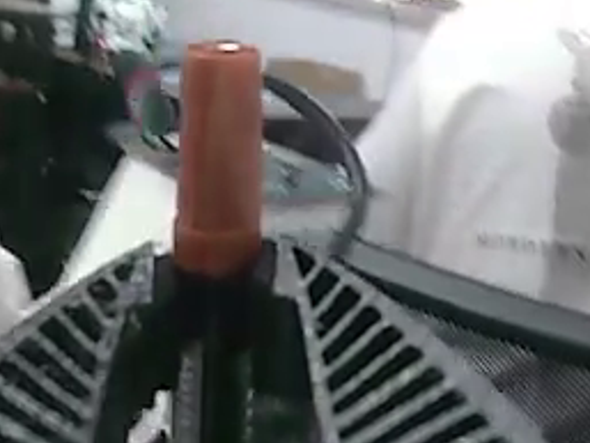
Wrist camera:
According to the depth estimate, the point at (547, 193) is 73.1 centimeters from the camera.
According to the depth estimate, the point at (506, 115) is 74.5 centimeters from the camera.
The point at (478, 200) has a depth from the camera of 76.4 centimeters.
